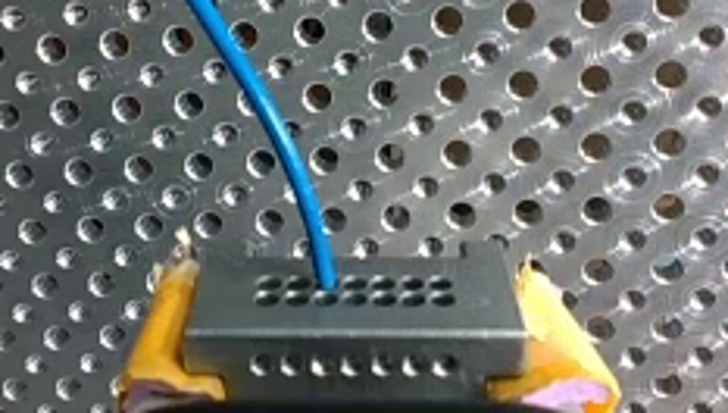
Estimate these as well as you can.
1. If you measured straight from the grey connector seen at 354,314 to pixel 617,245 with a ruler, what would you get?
18.0 centimeters
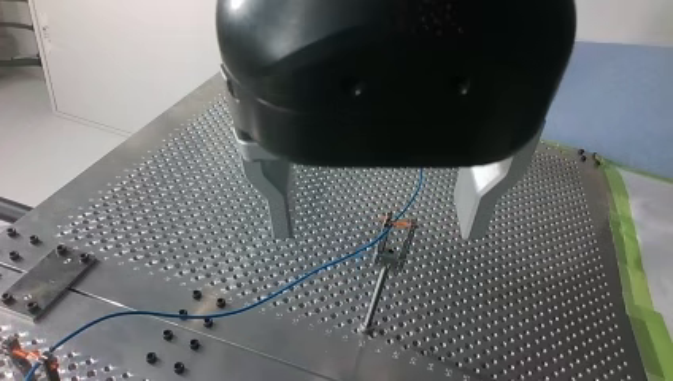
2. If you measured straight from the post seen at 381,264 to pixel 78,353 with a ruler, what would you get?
31.4 centimeters
